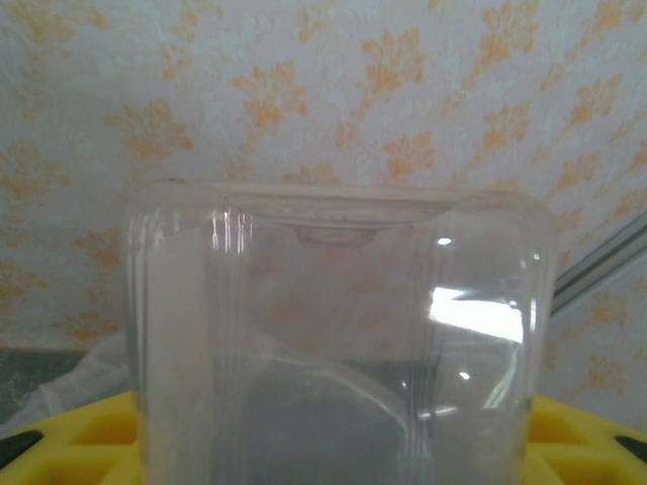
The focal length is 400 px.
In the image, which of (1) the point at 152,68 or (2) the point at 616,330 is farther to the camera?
(2) the point at 616,330

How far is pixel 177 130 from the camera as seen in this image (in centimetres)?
29.2

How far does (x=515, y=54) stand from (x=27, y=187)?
392 mm

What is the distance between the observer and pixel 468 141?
1.227 feet

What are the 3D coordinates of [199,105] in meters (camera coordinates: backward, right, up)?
(-0.282, -0.085, 0.098)

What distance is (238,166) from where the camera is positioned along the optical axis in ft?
1.073

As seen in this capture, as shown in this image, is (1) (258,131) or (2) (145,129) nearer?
(2) (145,129)

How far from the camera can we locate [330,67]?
0.943 feet

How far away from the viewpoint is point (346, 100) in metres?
0.310

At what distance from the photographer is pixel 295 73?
0.931 ft

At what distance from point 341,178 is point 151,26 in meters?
0.191

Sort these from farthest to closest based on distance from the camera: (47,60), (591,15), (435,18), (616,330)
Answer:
(616,330), (591,15), (435,18), (47,60)

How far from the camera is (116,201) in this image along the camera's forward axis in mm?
321

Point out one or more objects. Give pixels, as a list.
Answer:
- clear bottle (334, 334)

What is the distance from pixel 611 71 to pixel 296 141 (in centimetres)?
29.4

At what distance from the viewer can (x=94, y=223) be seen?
0.330 m

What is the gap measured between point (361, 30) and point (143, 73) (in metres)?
0.150

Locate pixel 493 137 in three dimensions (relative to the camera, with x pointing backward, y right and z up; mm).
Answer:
(-379, 168, 101)
